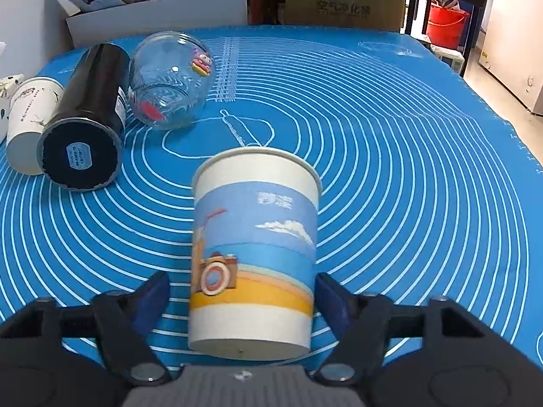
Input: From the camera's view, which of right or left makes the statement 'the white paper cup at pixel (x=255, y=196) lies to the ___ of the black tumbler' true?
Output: right
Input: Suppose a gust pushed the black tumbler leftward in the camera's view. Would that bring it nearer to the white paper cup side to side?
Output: no
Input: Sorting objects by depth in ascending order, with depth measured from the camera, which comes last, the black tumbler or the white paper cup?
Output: the black tumbler
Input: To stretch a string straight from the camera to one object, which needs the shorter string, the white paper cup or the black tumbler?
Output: the white paper cup
